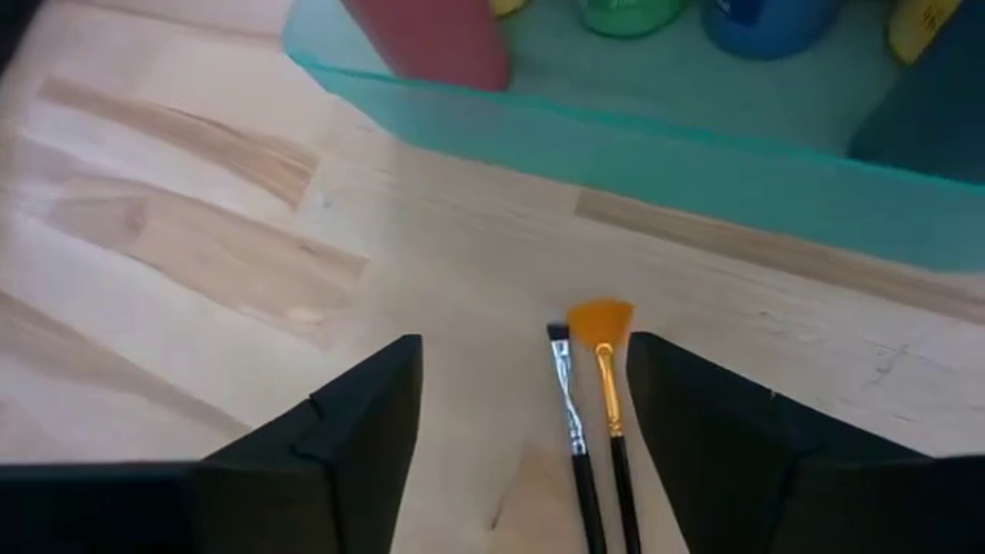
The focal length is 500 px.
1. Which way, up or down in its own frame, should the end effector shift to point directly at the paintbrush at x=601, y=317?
down
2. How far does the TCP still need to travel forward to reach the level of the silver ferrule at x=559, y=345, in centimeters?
7.4
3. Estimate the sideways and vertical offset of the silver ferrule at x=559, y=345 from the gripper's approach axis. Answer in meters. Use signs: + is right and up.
+0.016, -0.038
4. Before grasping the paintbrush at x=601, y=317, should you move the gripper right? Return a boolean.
True
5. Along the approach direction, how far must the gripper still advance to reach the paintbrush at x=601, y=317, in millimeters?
77
